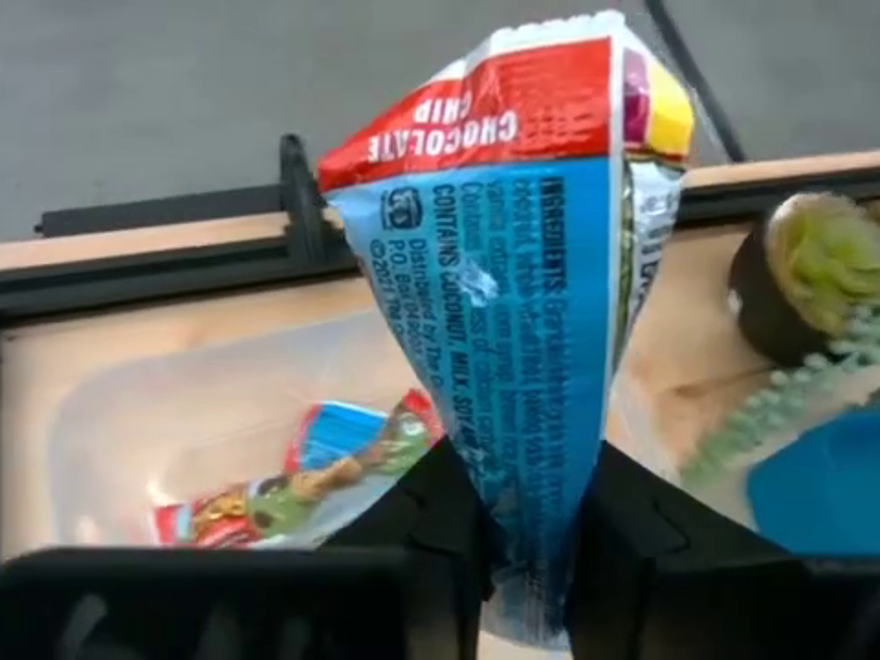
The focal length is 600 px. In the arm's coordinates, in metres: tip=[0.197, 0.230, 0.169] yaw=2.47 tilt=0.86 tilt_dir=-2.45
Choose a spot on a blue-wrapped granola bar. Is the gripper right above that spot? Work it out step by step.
Blue-wrapped granola bar: at (519, 275)
Spot straight below the gripper: (519, 439)
Error right in the image ~ -0.017 m
Error up in the image ~ -0.001 m
Image right, in the arm's axes = (cos(yaw), sin(yaw)) = (cos(2.47), sin(2.47)) = (-0.783, 0.622)
Image up, in the arm's axes = (-sin(yaw), cos(yaw)) = (-0.622, -0.783)
Move = error right * image right + error up * image up = -0.017 * (-0.783, 0.622) + (-0.001) * (-0.622, -0.783) = (0.014, -0.010) m
New position = tip + move = (0.197, 0.230) + (0.014, -0.010) = (0.211, 0.220) m
Distance to move = sqrt(0.014**2 + (-0.010)**2) = 0.017 m
Lined up (within 0.02 m)? 0.017 < 0.02, so yes
